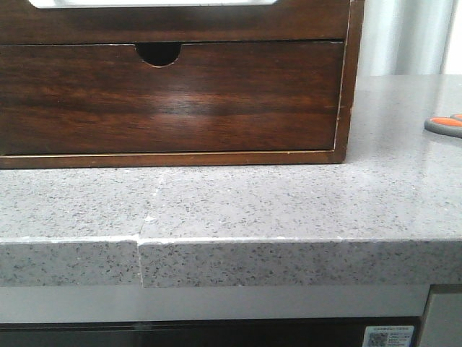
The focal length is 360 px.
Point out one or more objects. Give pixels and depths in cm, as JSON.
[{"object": "upper wooden drawer", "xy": [22, 23], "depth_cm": 29.9}, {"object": "lower wooden drawer", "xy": [103, 98], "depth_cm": 32.2}, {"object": "dark wooden drawer cabinet", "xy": [278, 82], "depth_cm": 31.9}]
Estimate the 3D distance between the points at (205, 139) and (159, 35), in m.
0.10
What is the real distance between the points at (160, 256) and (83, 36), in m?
0.20
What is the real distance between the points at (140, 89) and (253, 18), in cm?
11.6
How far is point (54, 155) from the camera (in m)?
0.34
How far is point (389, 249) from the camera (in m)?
0.24
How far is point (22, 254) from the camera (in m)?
0.24
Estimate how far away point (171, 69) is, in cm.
31.4
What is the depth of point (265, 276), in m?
0.25
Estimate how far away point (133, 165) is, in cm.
34.5
